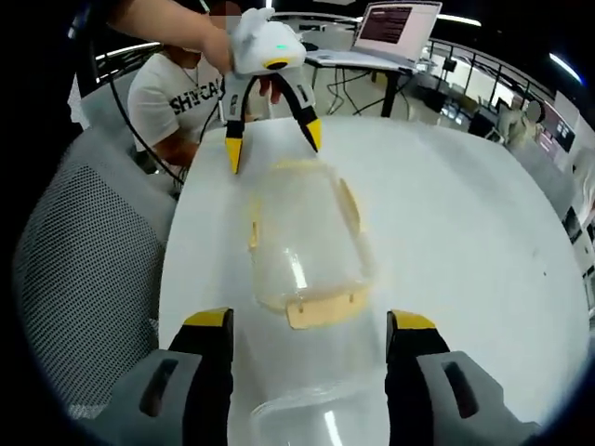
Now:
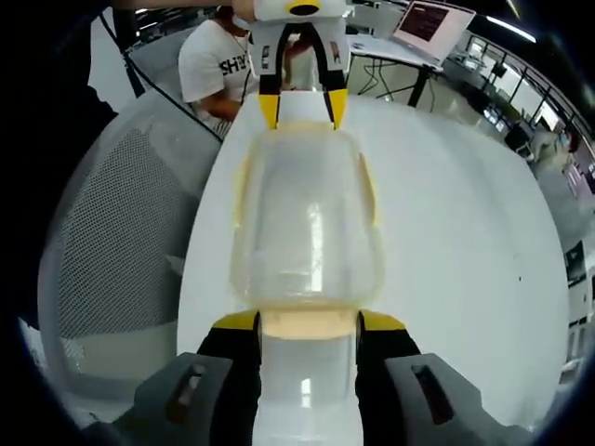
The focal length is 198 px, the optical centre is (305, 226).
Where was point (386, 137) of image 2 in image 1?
[378, 156]
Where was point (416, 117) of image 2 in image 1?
[399, 127]
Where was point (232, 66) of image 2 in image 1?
[185, 103]
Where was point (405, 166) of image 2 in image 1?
[412, 188]
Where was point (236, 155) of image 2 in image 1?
[195, 214]
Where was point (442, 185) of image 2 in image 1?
[454, 200]
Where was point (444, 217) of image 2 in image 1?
[470, 239]
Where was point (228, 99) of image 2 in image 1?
[184, 142]
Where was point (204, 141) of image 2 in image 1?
[153, 200]
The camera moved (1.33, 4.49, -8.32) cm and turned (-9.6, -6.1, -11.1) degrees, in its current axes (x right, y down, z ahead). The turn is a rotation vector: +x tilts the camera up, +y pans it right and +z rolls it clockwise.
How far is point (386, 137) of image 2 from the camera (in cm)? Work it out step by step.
In image 1: (378, 156)
Lens distortion: too large to triangulate
Estimated depth ≈ 34.1 cm
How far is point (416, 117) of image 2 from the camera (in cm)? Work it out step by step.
In image 1: (399, 127)
Lens distortion: too large to triangulate
Estimated depth ≈ 40.1 cm
